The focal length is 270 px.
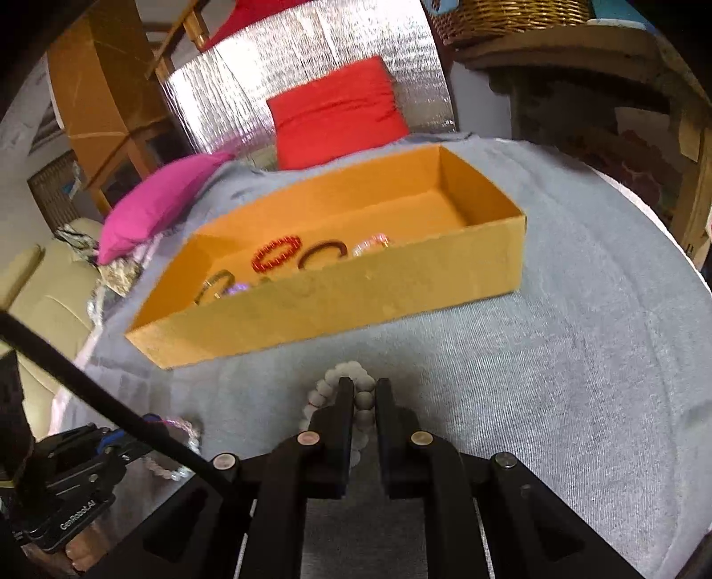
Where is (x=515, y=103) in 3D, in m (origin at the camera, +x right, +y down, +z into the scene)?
(0.544, -0.739, 0.629)

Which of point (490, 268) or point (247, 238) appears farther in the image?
point (247, 238)

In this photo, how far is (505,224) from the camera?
138 mm

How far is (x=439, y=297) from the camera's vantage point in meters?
0.180

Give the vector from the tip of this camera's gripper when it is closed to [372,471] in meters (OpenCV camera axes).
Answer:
(0.005, 0.048, 0.001)

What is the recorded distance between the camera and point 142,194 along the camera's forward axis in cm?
47.5

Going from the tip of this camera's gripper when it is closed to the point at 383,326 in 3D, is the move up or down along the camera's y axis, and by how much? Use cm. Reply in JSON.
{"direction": "up", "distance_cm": 2.8}

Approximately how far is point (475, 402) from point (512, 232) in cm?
10.2

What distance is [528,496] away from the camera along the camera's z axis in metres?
0.051

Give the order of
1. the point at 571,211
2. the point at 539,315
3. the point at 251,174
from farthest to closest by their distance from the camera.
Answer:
the point at 251,174 > the point at 571,211 > the point at 539,315

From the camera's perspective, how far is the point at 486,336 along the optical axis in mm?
165

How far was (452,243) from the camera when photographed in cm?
14.8

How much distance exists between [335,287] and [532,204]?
242 mm

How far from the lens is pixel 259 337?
0.678 feet

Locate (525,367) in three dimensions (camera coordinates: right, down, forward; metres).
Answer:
(0.100, 0.032, 0.141)

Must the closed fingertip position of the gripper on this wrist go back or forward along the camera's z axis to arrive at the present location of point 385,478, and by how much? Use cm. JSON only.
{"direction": "back", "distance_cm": 6.2}

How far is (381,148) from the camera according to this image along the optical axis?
0.568 meters

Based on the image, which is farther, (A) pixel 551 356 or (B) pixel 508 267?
(B) pixel 508 267

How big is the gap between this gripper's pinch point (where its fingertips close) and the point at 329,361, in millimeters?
65

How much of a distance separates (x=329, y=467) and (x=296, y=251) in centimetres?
26.4

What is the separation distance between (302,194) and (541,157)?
38.8cm

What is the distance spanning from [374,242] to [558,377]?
0.195 m

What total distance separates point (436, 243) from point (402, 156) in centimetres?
19.7

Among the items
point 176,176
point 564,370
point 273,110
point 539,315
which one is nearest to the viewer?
point 564,370

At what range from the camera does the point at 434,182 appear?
0.306 metres

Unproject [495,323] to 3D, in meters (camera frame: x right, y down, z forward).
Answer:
(0.091, 0.006, 0.169)

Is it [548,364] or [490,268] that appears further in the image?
[490,268]
